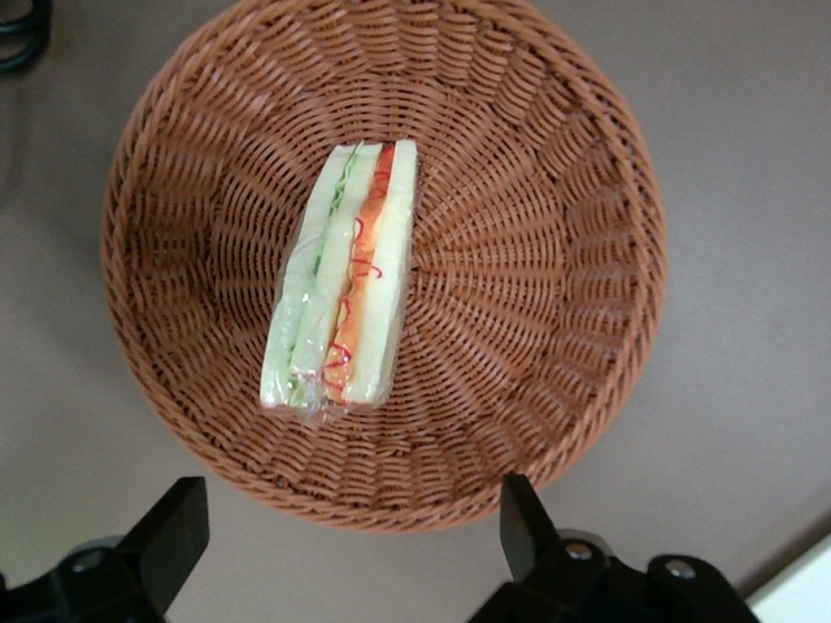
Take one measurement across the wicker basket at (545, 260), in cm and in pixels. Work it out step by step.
Actual size ≈ 29.1 cm
Edges: (103, 266), (665, 266)
Apparent size = 665 - 103 = 562 px
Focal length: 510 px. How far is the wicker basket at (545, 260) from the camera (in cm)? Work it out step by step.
Distance = focal length × actual size / apparent size = 510 × 29.1 / 562 = 26.4 cm
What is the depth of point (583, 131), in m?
0.249
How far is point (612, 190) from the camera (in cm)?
25.2
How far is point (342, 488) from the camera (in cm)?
29.5
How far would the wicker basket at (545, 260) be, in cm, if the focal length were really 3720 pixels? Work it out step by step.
Distance = focal length × actual size / apparent size = 3720 × 29.1 / 562 = 192.6 cm
